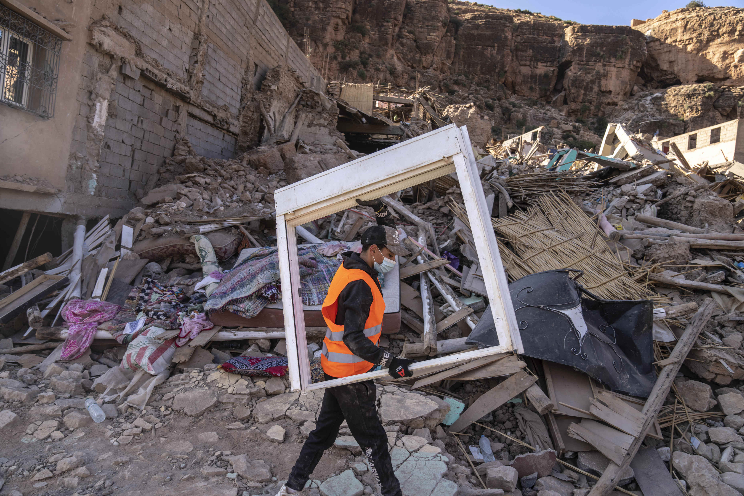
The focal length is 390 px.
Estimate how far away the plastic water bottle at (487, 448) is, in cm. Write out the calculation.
Edge pixels: (482, 435), (489, 461)
True size: about 23.9 cm
Size in the image = sqrt((489 - 482)^2 + (461 - 435)^2) = 27 px
Distance from the camera = focal length * true size / size in the image = 390 * 23.9 / 27 = 345.2 cm
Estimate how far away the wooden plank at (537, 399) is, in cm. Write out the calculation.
Edge pixels: (530, 387), (548, 411)
True size: about 26.7 cm
Size in the image = sqrt((548 - 530)^2 + (411 - 387)^2) = 30 px
Distance from the camera = focal length * true size / size in the image = 390 * 26.7 / 30 = 347.1 cm
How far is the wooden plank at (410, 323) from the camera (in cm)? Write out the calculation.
Edge pixels: (400, 312), (423, 330)
True size: about 34.3 cm
Size in the image = sqrt((423 - 400)^2 + (330 - 312)^2) = 29 px
Distance from the camera = focal length * true size / size in the image = 390 * 34.3 / 29 = 461.3 cm
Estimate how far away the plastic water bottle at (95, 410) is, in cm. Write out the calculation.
Edge pixels: (87, 398), (102, 422)
True size: about 24.8 cm
Size in the image = sqrt((102 - 87)^2 + (422 - 398)^2) = 28 px
Distance from the camera = focal length * true size / size in the image = 390 * 24.8 / 28 = 345.4 cm
